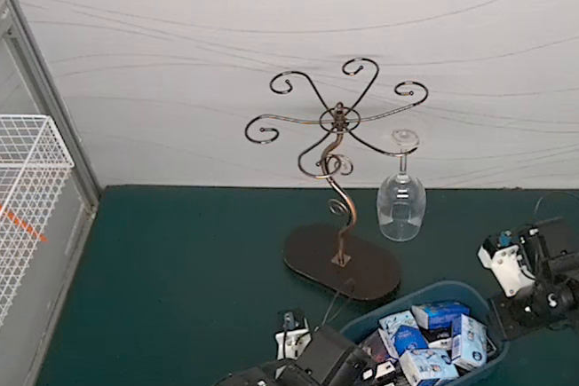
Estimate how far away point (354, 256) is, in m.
1.120
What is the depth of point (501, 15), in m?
0.983
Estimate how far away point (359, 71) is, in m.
0.938
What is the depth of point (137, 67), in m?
1.048
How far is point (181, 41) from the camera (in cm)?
101.6
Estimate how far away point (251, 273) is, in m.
1.160
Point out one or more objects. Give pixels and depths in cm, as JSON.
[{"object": "metal scroll cup stand", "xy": [344, 258], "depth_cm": 111.1}]
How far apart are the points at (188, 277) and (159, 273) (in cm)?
5.9
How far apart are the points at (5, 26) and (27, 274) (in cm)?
45.0
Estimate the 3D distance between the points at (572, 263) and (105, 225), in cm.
85.4
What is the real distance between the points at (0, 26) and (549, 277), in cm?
84.0
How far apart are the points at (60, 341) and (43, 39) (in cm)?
47.2
